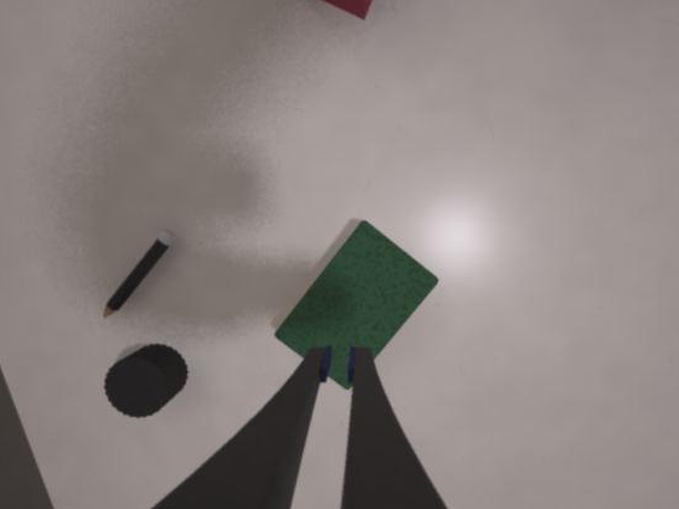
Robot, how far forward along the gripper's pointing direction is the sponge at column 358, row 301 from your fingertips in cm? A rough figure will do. 10
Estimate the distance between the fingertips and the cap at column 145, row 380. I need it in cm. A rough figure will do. 18
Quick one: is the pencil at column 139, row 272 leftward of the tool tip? Yes.
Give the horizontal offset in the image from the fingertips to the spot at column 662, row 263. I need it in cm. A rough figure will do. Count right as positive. 24
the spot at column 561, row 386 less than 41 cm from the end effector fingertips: Yes.
